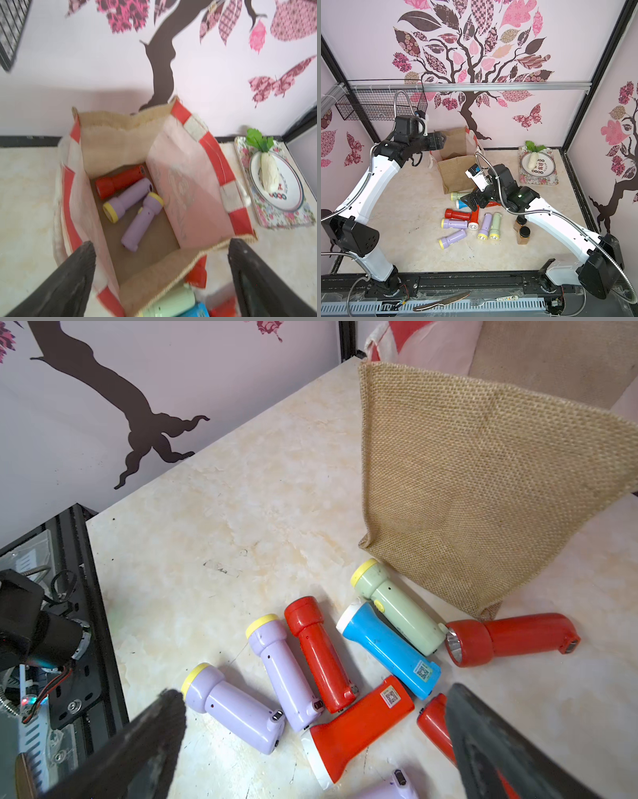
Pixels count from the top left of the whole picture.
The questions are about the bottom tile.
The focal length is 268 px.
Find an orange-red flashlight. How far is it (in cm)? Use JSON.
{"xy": [356, 719], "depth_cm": 27.0}
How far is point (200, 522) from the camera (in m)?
0.482
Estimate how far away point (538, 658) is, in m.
0.297
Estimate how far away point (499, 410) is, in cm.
17.4
